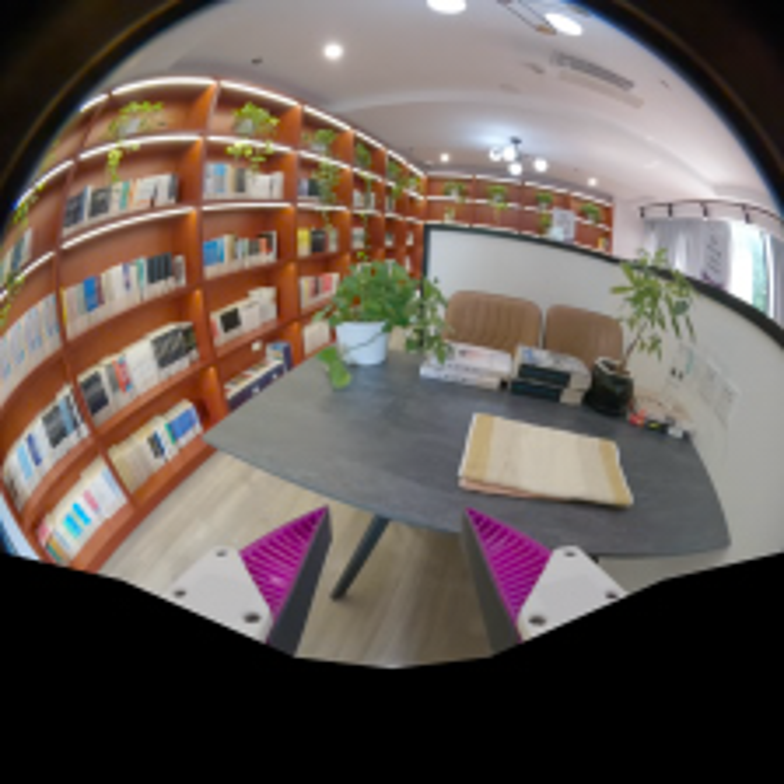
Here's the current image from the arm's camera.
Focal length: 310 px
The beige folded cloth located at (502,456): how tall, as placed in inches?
0.8 inches.

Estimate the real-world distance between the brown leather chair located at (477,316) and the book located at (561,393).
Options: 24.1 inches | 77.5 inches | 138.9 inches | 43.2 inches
24.1 inches

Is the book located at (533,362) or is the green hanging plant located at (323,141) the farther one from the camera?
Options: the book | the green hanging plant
the green hanging plant

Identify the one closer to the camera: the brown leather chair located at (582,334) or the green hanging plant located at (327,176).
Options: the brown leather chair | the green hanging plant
the brown leather chair

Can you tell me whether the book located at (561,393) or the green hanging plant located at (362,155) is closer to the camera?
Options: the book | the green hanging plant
the book

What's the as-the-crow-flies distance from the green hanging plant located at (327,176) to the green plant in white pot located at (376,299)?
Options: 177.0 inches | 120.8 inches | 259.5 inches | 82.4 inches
82.4 inches

